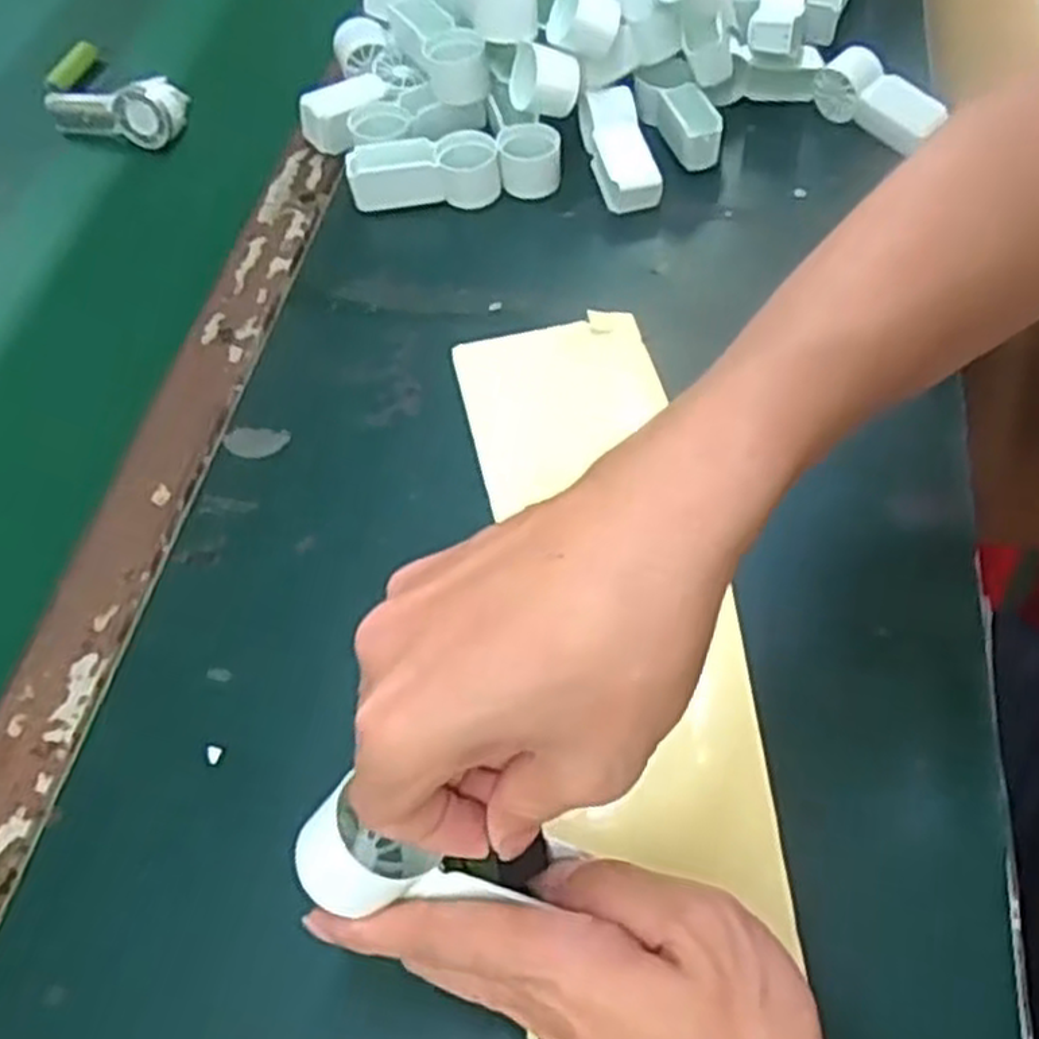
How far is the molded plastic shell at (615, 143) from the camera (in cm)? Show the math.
Edges: (596, 90), (640, 213)
Real size ≈ 8.3 cm
Size in the image = √((640 - 596)² + (213 - 90)²) = 131 px
Focal length ≈ 950 px
Depth = focal length · real size / size in the image = 950 · 8.3 / 131 = 60.2 cm
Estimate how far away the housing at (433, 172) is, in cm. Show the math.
Edges: (347, 186), (500, 166)
Real size ≈ 9.7 cm
Size in the image = √((500 - 347)² + (186 - 166)²) = 154 px
Depth = focal length · real size / size in the image = 950 · 9.7 / 154 = 59.8 cm
